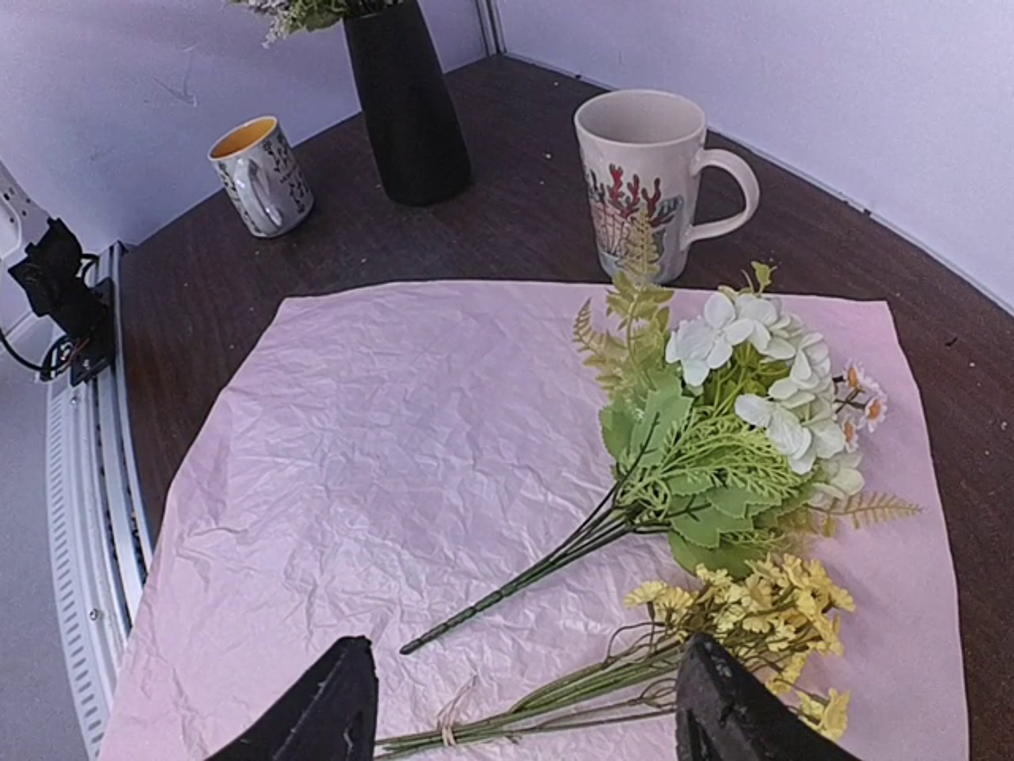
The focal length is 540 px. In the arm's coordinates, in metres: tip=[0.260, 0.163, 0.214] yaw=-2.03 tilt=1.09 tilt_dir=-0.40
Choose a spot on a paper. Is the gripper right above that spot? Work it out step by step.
Paper: pixel (365, 462)
Where the gripper would land: (570, 713)
Offset right in the image ≈ -0.133 m
Offset up in the image ≈ 0.165 m
Image right, in the arm's axes = (cos(yaw), sin(yaw)) = (cos(-2.03), sin(-2.03)) = (-0.443, -0.896)
Image up, in the arm's axes = (-sin(yaw), cos(yaw)) = (0.896, -0.443)
Move = offset right × image right + offset up × image up = -0.133 × (-0.443, -0.896) + 0.165 × (0.896, -0.443) = (0.207, 0.046) m
Target = tip + move = (0.260, 0.163) + (0.207, 0.046) = (0.467, 0.209) m
Distance to move = √(0.207² + 0.046²) = 0.212 m
Lined up (within 0.02 m)? 0.212 ≥ 0.02, so no
